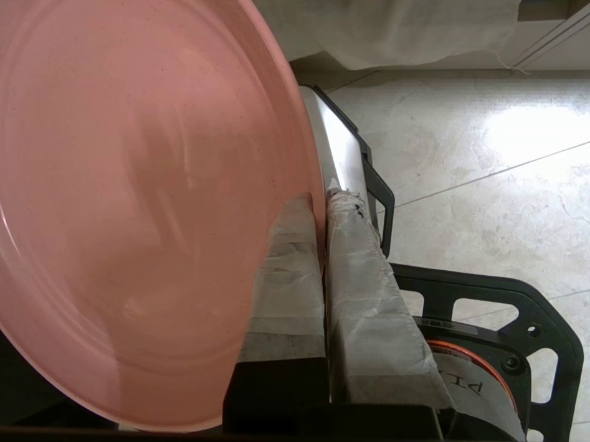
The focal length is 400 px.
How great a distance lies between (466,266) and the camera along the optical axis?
38.06 inches

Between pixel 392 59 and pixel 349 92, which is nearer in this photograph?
pixel 392 59

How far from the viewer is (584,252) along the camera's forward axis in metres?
0.894

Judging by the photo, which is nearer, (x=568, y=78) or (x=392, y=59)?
(x=392, y=59)

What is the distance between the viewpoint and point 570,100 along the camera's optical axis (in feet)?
2.782

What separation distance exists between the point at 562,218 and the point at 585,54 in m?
0.363

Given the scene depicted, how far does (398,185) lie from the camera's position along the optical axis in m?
0.977

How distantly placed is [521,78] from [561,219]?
324 millimetres

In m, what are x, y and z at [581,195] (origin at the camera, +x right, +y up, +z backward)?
(0.624, 0.056, -0.875)

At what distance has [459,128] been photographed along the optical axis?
91.7 centimetres

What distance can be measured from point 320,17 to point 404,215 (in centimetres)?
55.2

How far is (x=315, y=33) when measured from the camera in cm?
60.0

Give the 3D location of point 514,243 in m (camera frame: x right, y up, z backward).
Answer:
(0.510, -0.052, -0.930)

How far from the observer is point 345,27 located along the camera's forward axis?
572mm

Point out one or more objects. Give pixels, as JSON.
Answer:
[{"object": "pink plate", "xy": [98, 203]}]

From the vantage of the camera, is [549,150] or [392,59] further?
[549,150]

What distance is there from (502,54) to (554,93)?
22.8 centimetres

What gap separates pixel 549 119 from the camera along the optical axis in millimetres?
865
